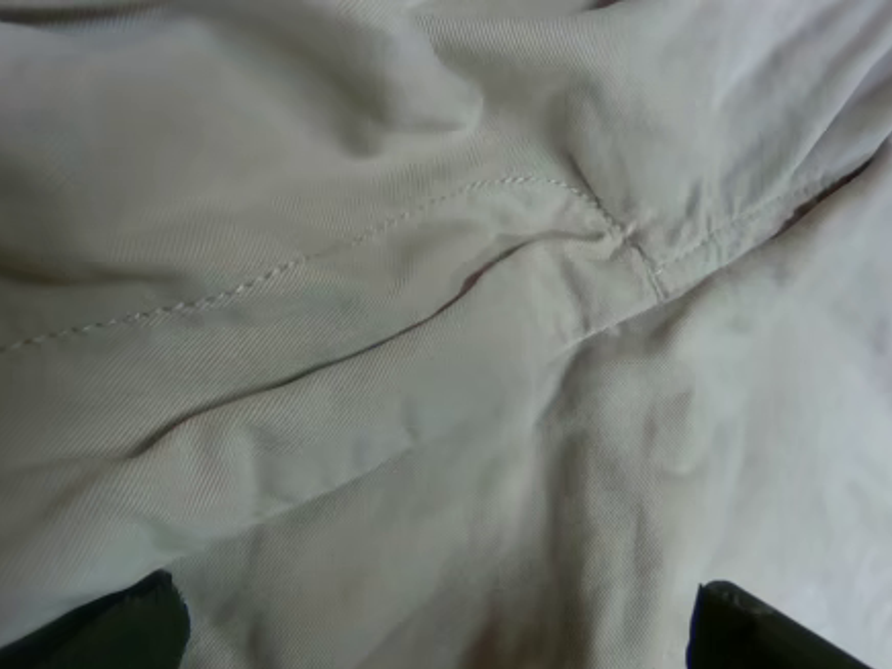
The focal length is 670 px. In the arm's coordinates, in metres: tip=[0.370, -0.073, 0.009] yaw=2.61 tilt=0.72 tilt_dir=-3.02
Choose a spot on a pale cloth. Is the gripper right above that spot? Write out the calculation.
Pale cloth: at (303, 303)
Going straight down, the gripper lands at: (361, 565)
Gap right in the image ≈ -0.011 m
Gap up in the image ≈ 0.044 m
Image right, in the arm's axes = (cos(yaw), sin(yaw)) = (cos(2.61), sin(2.61)) = (-0.862, 0.507)
Image up, in the arm's axes = (-sin(yaw), cos(yaw)) = (-0.507, -0.862)
Move = gap right * image right + gap up * image up = -0.011 * (-0.862, 0.507) + 0.044 * (-0.507, -0.862) = (-0.013, -0.044) m
Goal = tip + move = (0.370, -0.073) + (-0.013, -0.044) = (0.357, -0.117) m
Length of the move = sqrt((-0.013)^2 + (-0.044)^2) = 0.046 m
Lined up (within 0.02 m)? 0.046 >= 0.02, so no
